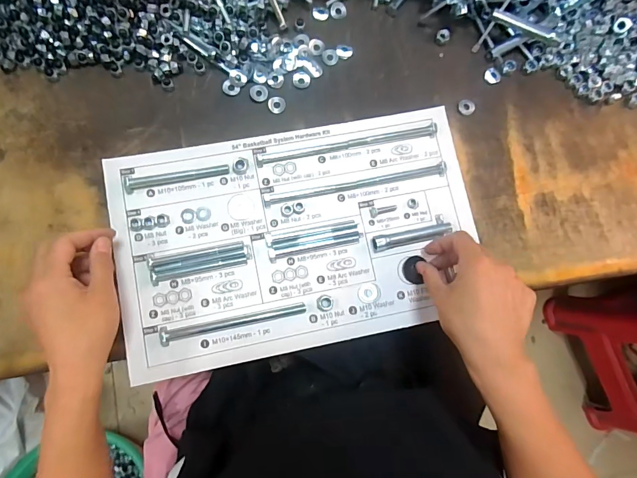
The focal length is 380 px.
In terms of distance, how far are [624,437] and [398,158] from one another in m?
1.357

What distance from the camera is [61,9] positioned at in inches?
15.69

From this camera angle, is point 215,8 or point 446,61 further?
point 446,61

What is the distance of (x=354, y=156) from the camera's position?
1.460ft

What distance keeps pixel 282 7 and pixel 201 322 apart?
0.376 m

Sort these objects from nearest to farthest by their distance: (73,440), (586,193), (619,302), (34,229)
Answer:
(73,440) < (34,229) < (586,193) < (619,302)

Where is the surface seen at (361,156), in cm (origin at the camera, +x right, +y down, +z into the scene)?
(4.9, -9.6, 44.6)

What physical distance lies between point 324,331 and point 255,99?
0.897 feet

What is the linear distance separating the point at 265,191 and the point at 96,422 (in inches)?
10.57

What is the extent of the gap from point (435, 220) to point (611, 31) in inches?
12.78

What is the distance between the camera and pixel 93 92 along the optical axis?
423mm

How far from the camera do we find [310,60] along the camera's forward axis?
0.456 meters

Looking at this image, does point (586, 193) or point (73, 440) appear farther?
point (586, 193)

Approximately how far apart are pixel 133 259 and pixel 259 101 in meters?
0.226

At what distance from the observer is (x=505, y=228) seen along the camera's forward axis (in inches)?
18.06

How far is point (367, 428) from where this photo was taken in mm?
344

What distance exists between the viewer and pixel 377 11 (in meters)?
0.479

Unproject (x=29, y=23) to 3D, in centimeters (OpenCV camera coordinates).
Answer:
(-31.9, -23.7, 40.5)

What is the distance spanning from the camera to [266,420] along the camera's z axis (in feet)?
1.260

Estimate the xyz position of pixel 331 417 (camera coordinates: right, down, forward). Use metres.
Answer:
(0.012, 0.173, 0.370)

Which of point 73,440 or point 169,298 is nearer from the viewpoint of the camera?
point 73,440

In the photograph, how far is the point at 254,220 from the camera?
0.420m

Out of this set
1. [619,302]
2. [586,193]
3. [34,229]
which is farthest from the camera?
[619,302]
